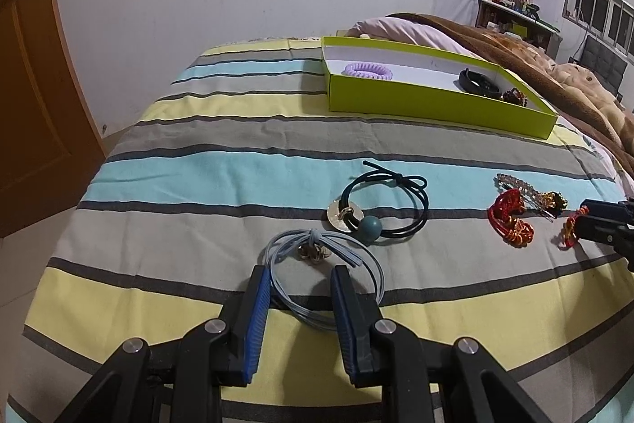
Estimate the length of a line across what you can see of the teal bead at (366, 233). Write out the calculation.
Real size ≈ 1.5 cm
Edges: (362, 243), (375, 217)
Size in the image = √((375 − 362)² + (243 − 217)²) = 29 px
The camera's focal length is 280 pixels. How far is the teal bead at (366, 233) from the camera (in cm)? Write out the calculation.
Distance from the camera = focal length × real size / size in the image = 280 × 1.5 / 29 = 14.5 cm
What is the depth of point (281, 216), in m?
0.154
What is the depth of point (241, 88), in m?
0.267
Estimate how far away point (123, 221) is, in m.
0.148
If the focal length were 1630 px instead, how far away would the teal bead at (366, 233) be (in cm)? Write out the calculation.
Distance from the camera = focal length × real size / size in the image = 1630 × 1.5 / 29 = 84.3 cm
